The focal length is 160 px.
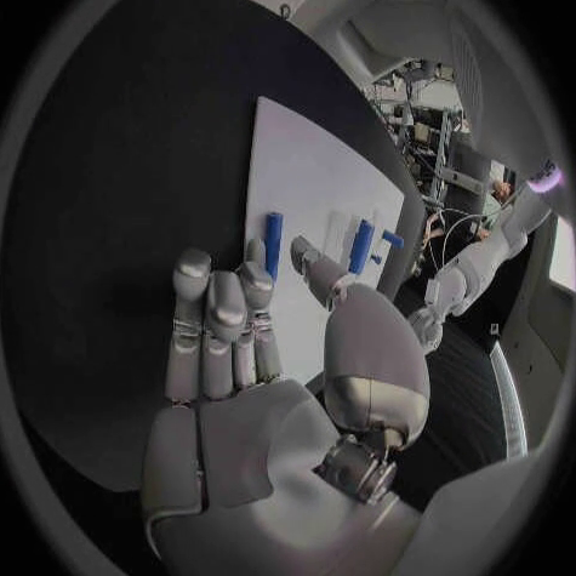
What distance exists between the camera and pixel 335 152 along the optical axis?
14.7 cm

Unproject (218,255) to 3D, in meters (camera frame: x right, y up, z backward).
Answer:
(-0.058, 0.022, -0.129)

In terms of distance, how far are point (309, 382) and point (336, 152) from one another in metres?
0.393

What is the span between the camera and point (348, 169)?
169 millimetres

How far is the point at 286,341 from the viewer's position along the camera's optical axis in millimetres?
240

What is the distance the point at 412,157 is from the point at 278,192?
1.563 m

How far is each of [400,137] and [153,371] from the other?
160.6 cm

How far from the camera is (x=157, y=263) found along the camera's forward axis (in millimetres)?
100

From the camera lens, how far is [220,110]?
8.2 cm

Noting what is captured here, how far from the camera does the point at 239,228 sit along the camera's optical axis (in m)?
0.130

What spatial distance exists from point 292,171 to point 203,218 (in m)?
0.082

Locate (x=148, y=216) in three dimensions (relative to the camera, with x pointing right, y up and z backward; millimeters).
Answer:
(-95, 39, -84)

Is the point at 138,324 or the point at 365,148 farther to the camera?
the point at 365,148

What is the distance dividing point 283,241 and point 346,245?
0.114m

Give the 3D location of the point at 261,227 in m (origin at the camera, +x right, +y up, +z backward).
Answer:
(-0.023, 0.042, -0.136)

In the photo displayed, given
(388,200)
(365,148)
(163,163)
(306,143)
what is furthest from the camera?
(388,200)

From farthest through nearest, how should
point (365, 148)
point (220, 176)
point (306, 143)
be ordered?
point (365, 148) > point (306, 143) > point (220, 176)

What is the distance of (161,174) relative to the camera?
79 millimetres

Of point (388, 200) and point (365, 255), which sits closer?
point (365, 255)

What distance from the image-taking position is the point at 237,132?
0.096m

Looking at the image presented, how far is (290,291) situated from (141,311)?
15.7cm

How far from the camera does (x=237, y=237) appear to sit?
0.132 meters

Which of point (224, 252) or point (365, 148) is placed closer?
point (224, 252)
